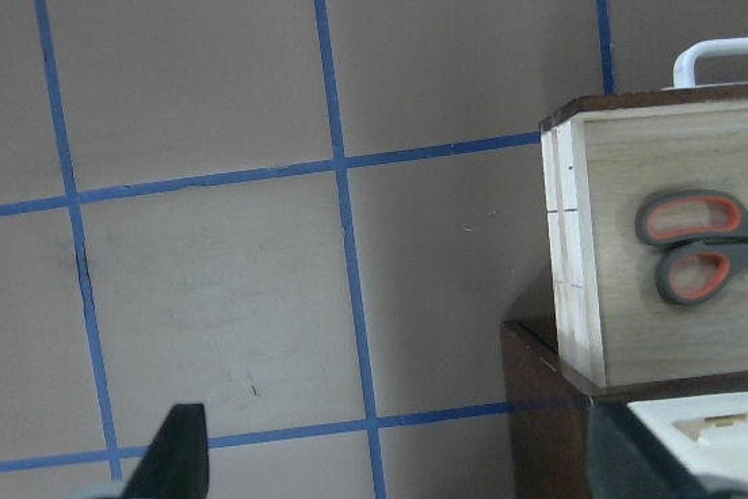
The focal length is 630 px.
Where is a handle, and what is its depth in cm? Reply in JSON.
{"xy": [691, 274], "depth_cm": 43.2}
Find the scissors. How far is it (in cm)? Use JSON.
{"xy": [710, 235], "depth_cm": 42.6}
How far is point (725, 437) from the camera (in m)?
0.349
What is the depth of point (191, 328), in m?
0.565
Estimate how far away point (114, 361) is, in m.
0.568
